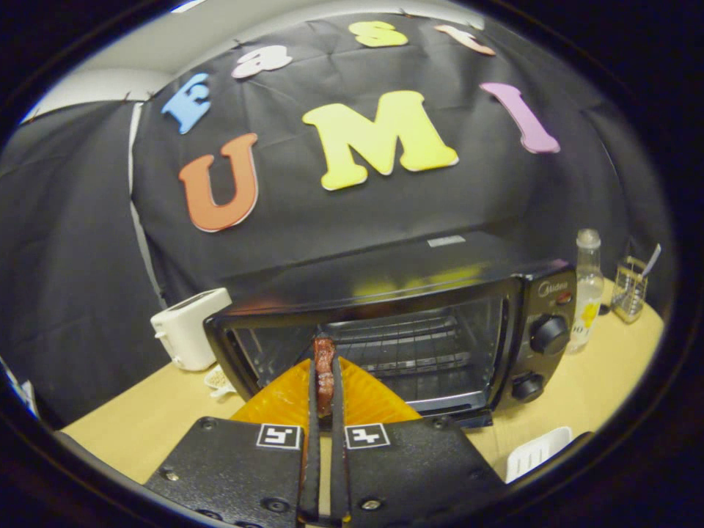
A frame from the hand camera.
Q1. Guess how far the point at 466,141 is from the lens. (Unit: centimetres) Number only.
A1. 45.2

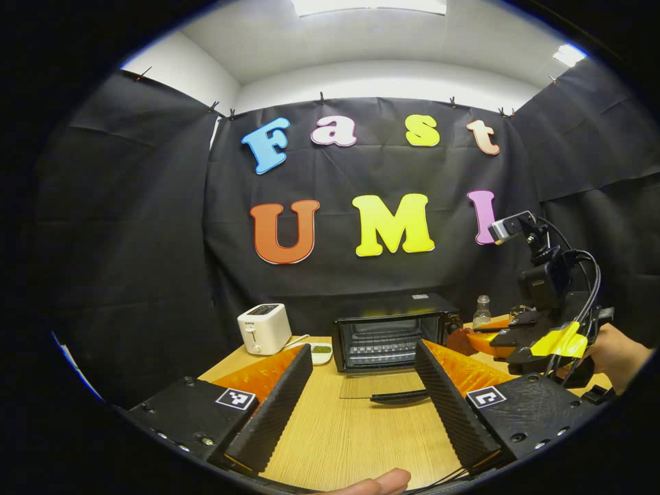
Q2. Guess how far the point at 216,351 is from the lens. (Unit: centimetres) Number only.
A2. 78.0

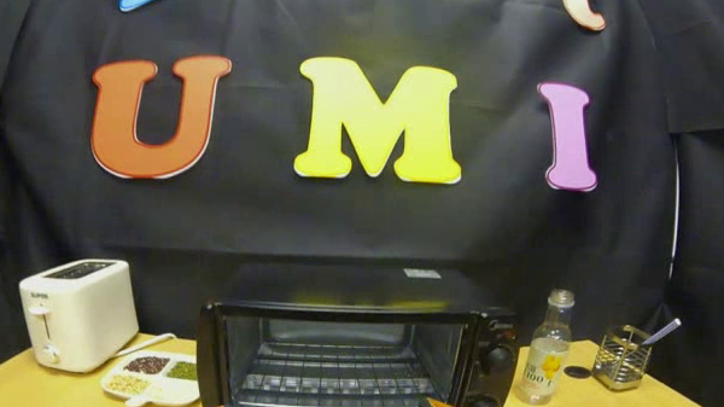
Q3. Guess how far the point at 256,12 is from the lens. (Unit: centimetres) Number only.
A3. 70.8

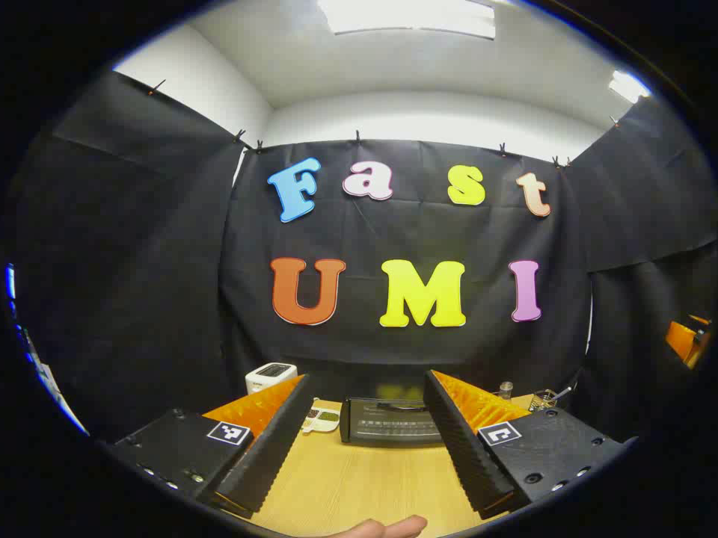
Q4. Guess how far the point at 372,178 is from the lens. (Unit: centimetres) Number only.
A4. 96.5

